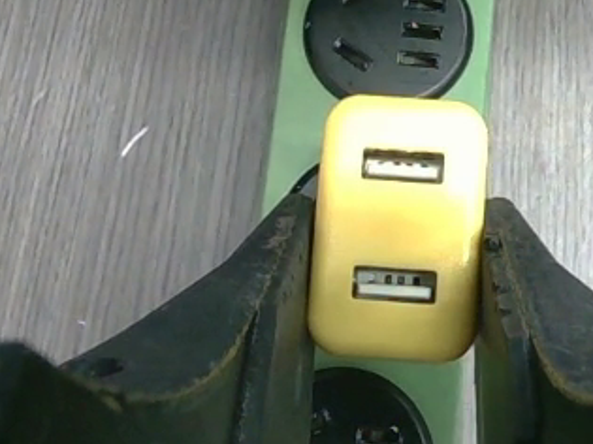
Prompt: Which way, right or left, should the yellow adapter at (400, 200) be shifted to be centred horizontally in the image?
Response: left

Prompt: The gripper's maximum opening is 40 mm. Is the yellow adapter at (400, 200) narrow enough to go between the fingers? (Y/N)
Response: Y

